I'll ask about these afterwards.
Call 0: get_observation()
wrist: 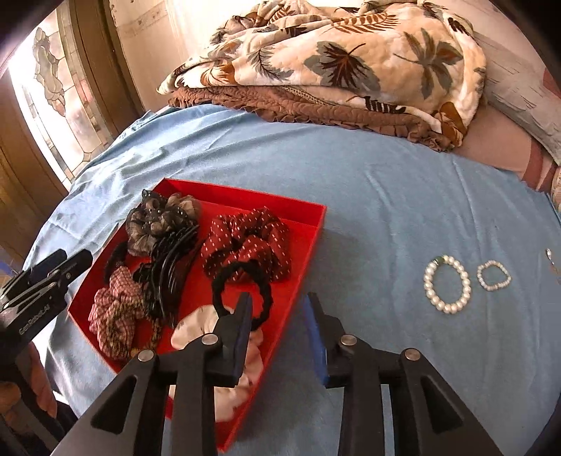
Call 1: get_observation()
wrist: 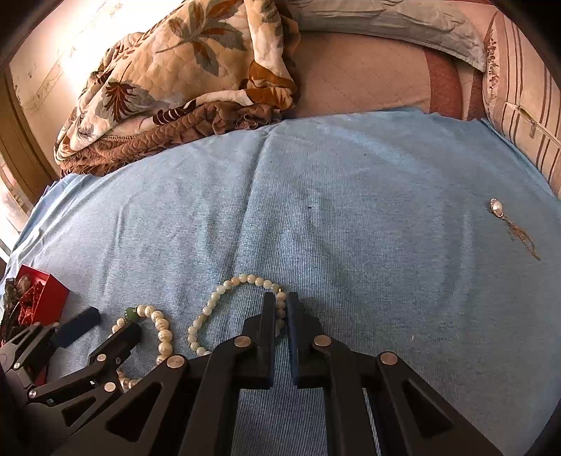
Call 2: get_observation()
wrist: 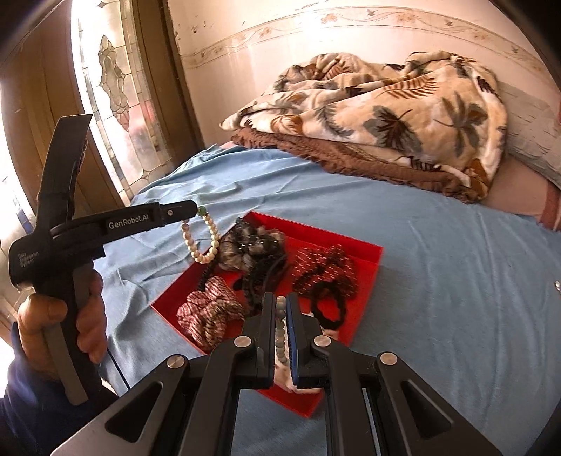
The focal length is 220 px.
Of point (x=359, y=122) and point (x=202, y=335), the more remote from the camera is point (x=359, y=122).
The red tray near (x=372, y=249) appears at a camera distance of 28.8 centimetres.
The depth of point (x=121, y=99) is 65.1 centimetres.
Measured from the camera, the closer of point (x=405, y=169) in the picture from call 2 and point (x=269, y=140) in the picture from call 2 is point (x=405, y=169) in the picture from call 2.
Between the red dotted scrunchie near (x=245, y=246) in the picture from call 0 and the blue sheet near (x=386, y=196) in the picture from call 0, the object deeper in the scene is the blue sheet.
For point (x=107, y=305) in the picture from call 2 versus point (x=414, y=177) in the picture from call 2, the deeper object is point (x=414, y=177) in the picture from call 2.
